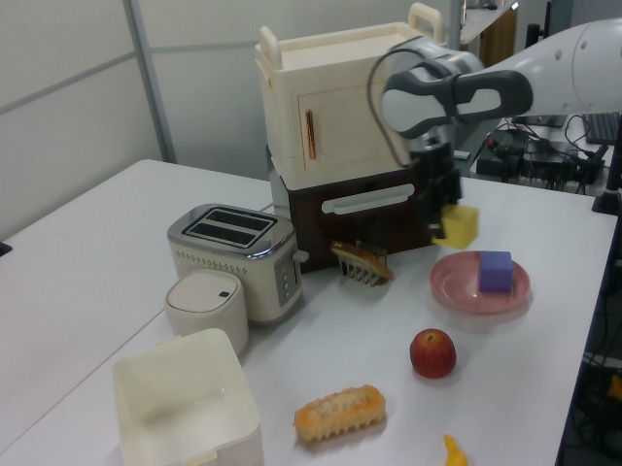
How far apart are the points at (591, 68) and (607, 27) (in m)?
0.049
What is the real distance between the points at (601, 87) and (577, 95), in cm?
3.2
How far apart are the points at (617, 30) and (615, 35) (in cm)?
0.7
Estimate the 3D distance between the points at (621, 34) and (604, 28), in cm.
2.8
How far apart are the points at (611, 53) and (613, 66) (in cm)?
1.4
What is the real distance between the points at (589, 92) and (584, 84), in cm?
1.1
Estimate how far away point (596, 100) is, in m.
0.692
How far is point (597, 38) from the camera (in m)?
0.673
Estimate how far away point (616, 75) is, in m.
0.654
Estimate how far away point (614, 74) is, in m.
0.656
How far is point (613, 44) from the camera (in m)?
0.654
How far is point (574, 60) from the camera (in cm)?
69.0
